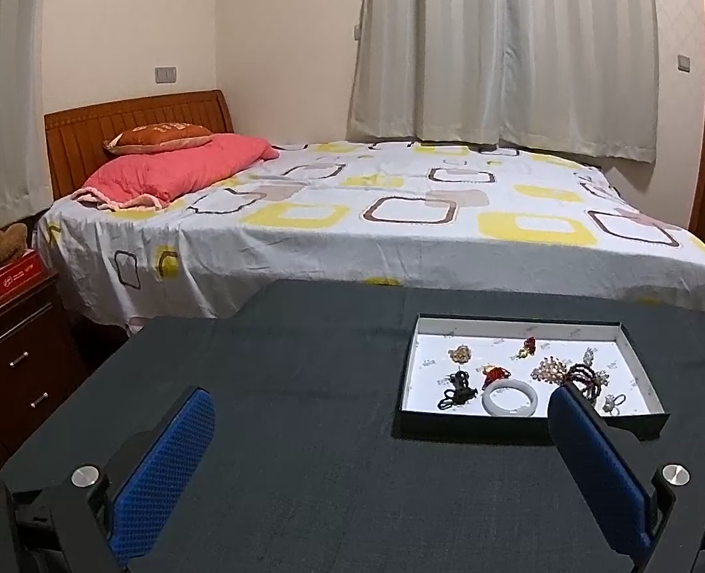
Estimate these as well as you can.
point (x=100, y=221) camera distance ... 103 cm
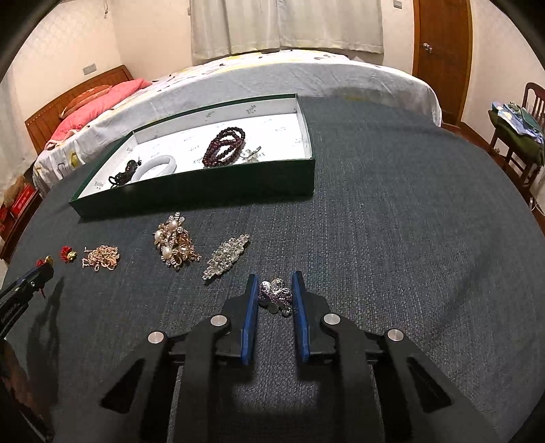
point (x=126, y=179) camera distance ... 24 cm
